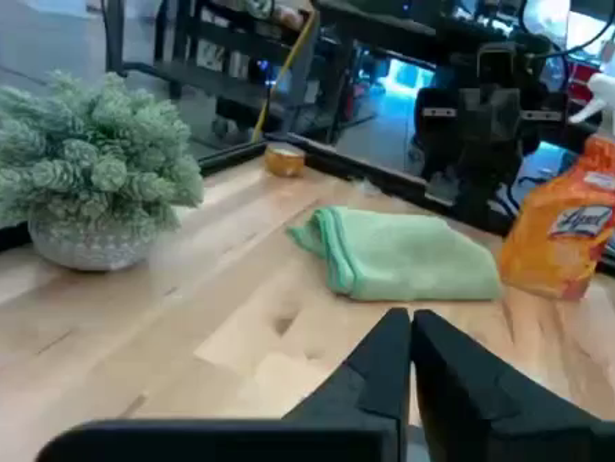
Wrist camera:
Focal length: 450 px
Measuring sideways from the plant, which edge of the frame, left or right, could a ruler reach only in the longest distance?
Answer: Right
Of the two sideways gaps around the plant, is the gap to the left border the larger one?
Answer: No
